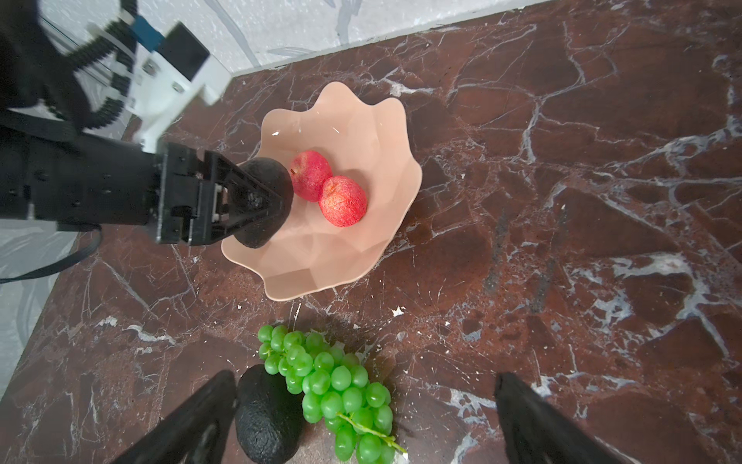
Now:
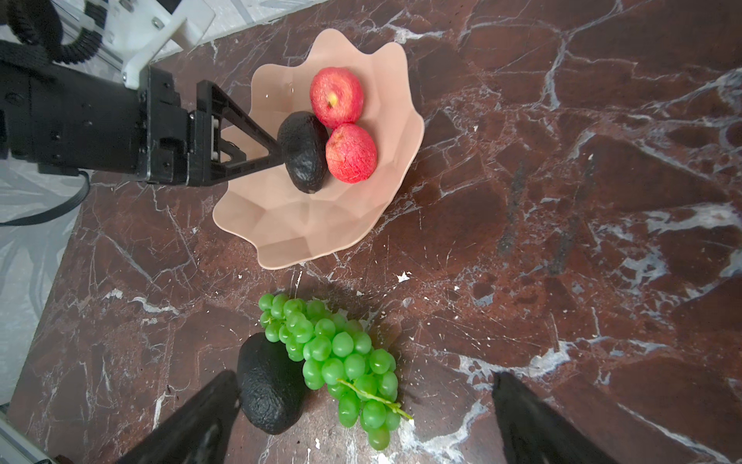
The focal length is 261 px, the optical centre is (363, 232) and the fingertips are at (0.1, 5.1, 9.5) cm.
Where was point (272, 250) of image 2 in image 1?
[279, 282]
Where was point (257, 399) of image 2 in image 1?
[256, 433]
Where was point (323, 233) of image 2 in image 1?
[327, 266]
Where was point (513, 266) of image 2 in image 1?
[498, 304]
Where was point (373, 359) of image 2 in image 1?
[370, 392]
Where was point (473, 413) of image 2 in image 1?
[464, 447]
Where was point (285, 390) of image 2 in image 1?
[283, 424]
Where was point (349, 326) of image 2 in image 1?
[346, 360]
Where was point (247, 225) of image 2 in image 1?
[254, 256]
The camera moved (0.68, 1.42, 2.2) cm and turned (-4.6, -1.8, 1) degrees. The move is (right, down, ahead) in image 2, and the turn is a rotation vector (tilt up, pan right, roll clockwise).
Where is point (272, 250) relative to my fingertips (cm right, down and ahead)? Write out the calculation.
In image 1: (279, 282)
Lens distortion: small, but non-square pixels can throw off triangulation
Depth: about 27.3 cm
Right of the camera: about -9.5 cm
Down from the camera: about 1.7 cm
Offset = (right, down, depth) - fingertips = (-9.5, 1.7, 27.3) - (0.1, 5.1, 9.5) = (-9.6, -3.4, 17.8) cm
Between the fingers? no
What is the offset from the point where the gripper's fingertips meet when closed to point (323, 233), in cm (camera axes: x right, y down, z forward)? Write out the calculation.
In image 1: (327, 266)
Lens distortion: small, but non-square pixels can throw off triangulation
Depth: about 28.4 cm
Right of the camera = (x - centre x) * depth / focal length = (323 - 363) * 28.4 / 261 = -4.4 cm
Down from the camera = (y - centre y) * depth / focal length = (233 - 232) * 28.4 / 261 = 0.1 cm
Offset = (right, down, depth) - fingertips = (-4.4, 0.1, 28.4) - (0.1, 5.1, 9.5) = (-4.5, -5.0, 18.9) cm
Between the fingers? no
